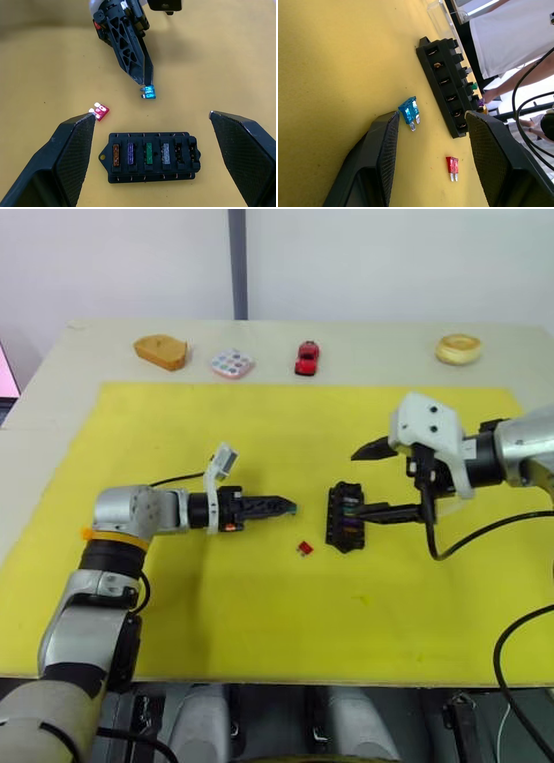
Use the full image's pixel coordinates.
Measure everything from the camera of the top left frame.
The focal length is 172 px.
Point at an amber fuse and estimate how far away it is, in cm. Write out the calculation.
Position in the image: (115, 154)
Opposite edges: (116, 144), (116, 166)
Span in the image = 166 - 144 = 22 px
Actual span ~ 1.9 cm
Distance = focal length * actual span / span in the image = 172 * 1.9 / 22 = 14.9 cm
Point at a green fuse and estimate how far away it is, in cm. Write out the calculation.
Position in the image: (149, 153)
Opposite edges: (149, 143), (149, 164)
Span in the image = 164 - 143 = 21 px
Actual span ~ 1.9 cm
Distance = focal length * actual span / span in the image = 172 * 1.9 / 21 = 15.6 cm
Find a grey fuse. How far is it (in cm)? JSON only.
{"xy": [164, 152], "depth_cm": 16.2}
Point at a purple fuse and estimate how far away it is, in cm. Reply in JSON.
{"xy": [130, 153], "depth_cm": 15.7}
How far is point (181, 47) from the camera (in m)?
0.26
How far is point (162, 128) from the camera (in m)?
0.21
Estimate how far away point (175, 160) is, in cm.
16.6
